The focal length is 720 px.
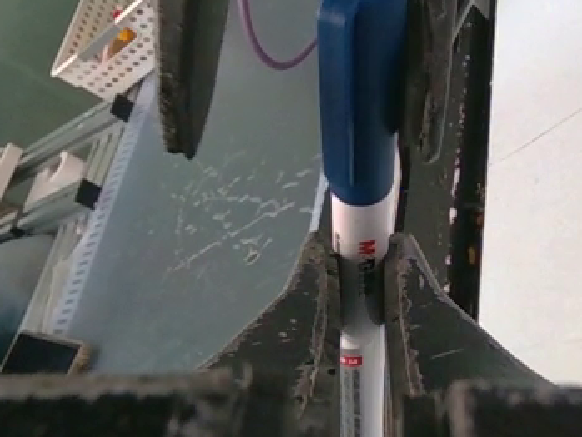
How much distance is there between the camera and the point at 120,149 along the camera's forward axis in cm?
86.9

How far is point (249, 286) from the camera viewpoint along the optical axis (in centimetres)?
55.3

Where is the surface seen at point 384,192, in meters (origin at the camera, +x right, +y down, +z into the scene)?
(0.016, -0.004, 0.119)

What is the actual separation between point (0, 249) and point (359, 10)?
3.242 ft

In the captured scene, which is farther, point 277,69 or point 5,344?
point 5,344

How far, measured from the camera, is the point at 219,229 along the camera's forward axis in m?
0.624

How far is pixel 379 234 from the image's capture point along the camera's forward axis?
4.94 inches

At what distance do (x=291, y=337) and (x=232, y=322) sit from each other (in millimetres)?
463

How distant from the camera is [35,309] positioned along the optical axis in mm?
832

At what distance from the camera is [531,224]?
39.0 centimetres

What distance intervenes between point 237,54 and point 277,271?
1.041ft

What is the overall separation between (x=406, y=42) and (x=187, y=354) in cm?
50.1

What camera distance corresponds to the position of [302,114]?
61.4 centimetres

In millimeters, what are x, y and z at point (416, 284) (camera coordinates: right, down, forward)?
(20, 10, 111)

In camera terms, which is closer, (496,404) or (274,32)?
(496,404)

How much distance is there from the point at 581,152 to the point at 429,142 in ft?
1.045

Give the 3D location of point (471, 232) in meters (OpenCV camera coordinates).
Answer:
(0.109, 0.008, 0.425)

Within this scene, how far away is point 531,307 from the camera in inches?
14.44

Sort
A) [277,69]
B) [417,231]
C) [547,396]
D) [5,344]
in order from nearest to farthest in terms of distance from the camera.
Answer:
[547,396] → [417,231] → [277,69] → [5,344]

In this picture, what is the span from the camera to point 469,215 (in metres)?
0.432

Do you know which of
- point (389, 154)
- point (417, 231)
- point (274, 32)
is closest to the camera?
point (389, 154)

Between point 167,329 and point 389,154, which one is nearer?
point 389,154
